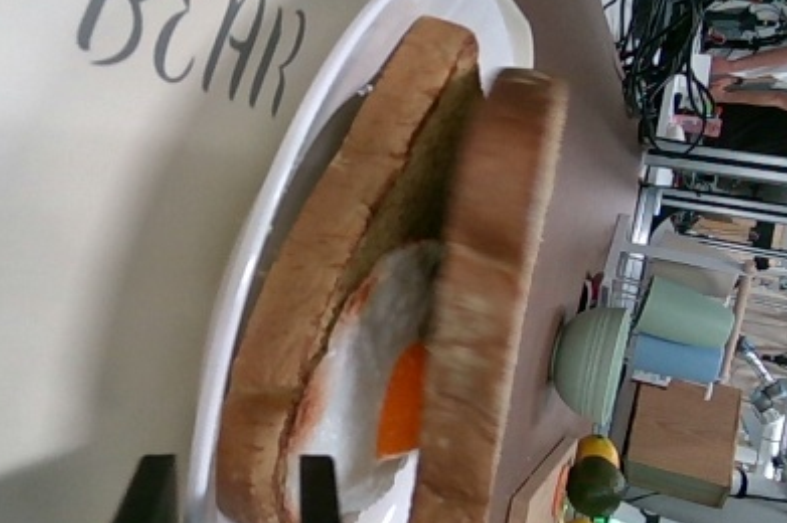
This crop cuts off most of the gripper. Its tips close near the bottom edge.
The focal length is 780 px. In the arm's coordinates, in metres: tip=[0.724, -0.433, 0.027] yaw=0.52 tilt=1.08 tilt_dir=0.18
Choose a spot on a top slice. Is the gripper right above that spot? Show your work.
Top slice: at (492, 280)
Going straight down, the gripper lands at: (204, 487)
Gap right in the image ≈ 0.044 m
Gap up in the image ≈ 0.041 m
Image right, in the arm's axes = (cos(yaw), sin(yaw)) = (cos(0.52), sin(0.52)) = (0.868, 0.497)
Image up, in the arm's axes = (-sin(yaw), cos(yaw)) = (-0.497, 0.868)
Move = gap right × image right + gap up × image up = 0.044 × (0.868, 0.497) + 0.041 × (-0.497, 0.868) = (0.018, 0.057) m
Target = tip + move = (0.724, -0.433) + (0.018, 0.057) = (0.742, -0.376) m
Length of the move = √(0.018² + 0.057²) = 0.060 m
Lined up (within 0.02 m)? 0.060 ≥ 0.02, so no
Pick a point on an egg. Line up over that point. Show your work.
Egg: at (371, 359)
Going straight down, the gripper lands at: (204, 487)
Gap right in the image ≈ 0.050 m
Gap up in the image ≈ 0.008 m
Image right, in the arm's axes = (cos(yaw), sin(yaw)) = (cos(0.52), sin(0.52)) = (0.868, 0.497)
Image up, in the arm's axes = (-sin(yaw), cos(yaw)) = (-0.497, 0.868)
Move = gap right × image right + gap up × image up = 0.050 × (0.868, 0.497) + 0.008 × (-0.497, 0.868) = (0.039, 0.032) m
Target = tip + move = (0.724, -0.433) + (0.039, 0.032) = (0.763, -0.401) m
Length of the move = √(0.039² + 0.032²) = 0.050 m
Lined up to begin with (within 0.02 m)? 0.050 ≥ 0.02, so no
